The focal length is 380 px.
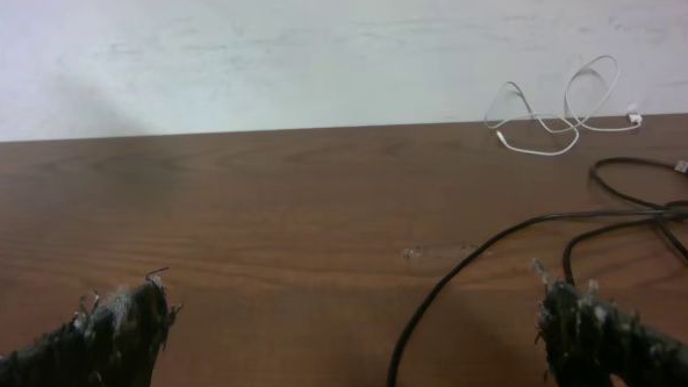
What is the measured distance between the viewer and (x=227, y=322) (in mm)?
305

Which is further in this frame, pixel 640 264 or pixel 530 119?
pixel 530 119

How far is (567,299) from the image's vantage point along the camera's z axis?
0.088m

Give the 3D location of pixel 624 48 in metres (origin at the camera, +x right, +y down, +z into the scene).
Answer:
(0.395, -0.204, 0.520)

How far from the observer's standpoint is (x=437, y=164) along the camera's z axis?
491mm

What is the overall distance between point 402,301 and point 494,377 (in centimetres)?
8.5

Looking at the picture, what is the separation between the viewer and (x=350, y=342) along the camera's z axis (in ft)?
0.922

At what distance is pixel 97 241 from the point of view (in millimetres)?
412

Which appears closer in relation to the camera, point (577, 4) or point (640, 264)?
point (640, 264)

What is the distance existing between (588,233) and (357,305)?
0.763 feet

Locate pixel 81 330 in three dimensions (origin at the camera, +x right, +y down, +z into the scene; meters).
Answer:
(-0.049, 0.026, 0.071)

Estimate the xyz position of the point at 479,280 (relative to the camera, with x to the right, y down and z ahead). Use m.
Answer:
(0.115, 0.074, 0.320)

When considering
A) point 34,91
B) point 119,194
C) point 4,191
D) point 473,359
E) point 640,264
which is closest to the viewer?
point 473,359

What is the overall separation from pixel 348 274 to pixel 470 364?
123mm

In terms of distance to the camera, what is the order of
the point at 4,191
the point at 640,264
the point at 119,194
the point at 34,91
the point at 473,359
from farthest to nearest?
1. the point at 34,91
2. the point at 4,191
3. the point at 119,194
4. the point at 640,264
5. the point at 473,359

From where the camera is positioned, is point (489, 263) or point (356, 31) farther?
point (356, 31)

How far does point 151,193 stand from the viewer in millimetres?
488

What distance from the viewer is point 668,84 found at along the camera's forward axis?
54.0cm

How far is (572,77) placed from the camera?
54.7 centimetres

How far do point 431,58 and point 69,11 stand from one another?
549 millimetres

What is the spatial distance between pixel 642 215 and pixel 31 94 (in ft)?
2.940

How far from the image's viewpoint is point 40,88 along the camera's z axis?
63.2cm

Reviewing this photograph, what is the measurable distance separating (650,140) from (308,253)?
481mm
